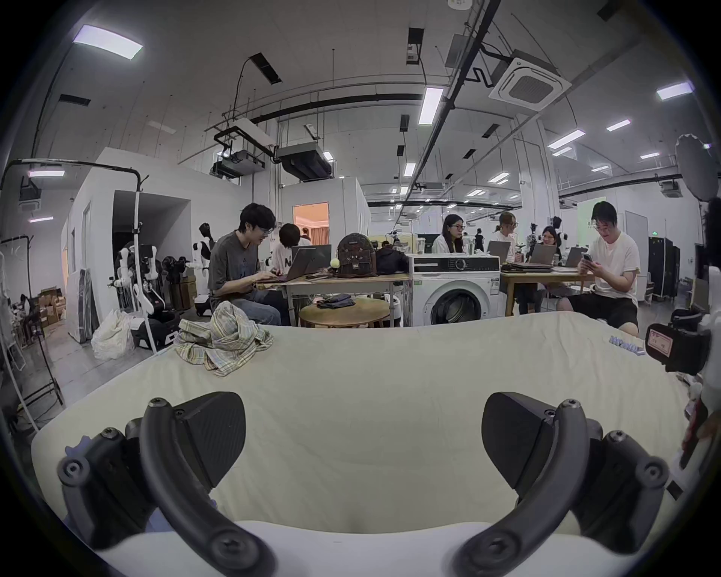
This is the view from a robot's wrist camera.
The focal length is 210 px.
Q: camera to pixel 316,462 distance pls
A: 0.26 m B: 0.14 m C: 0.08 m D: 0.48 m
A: A
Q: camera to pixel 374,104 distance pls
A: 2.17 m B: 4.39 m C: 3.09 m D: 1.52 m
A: B
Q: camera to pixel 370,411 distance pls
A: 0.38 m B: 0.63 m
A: A
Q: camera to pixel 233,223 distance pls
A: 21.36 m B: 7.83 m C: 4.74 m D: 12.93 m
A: C
